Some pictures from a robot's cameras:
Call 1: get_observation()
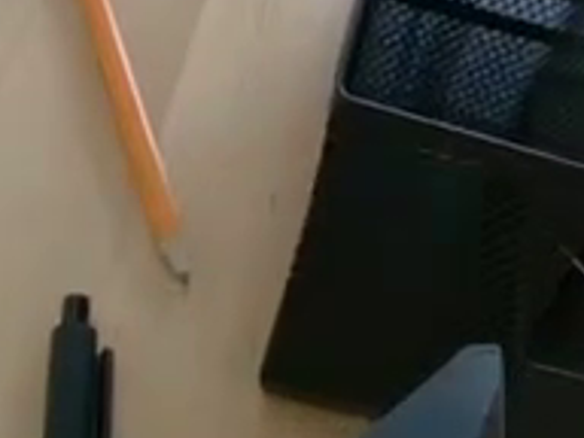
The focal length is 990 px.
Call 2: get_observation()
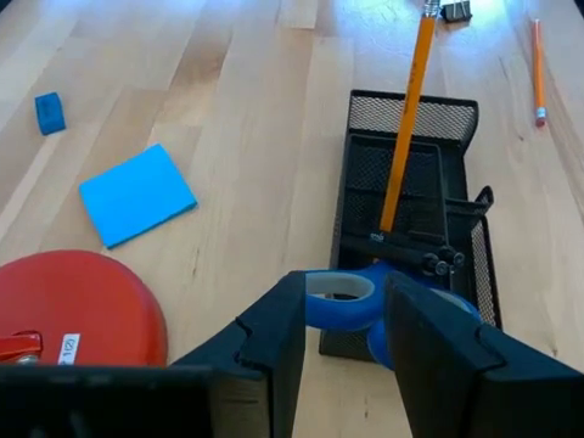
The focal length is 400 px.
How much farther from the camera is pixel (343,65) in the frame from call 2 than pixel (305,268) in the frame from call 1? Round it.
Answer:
21 cm
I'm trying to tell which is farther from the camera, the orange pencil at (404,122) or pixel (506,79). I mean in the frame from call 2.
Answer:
Pixel (506,79)
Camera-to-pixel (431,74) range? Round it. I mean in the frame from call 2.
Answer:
42 cm
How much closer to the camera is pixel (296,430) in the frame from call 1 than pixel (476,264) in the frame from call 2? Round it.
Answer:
4 cm
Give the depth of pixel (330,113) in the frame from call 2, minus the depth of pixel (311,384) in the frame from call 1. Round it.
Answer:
15 cm
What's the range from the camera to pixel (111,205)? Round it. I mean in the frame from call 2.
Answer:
32 cm
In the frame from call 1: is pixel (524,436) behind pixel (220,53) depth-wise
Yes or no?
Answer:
No
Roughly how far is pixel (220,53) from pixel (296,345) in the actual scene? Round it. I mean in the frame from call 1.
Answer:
12 cm
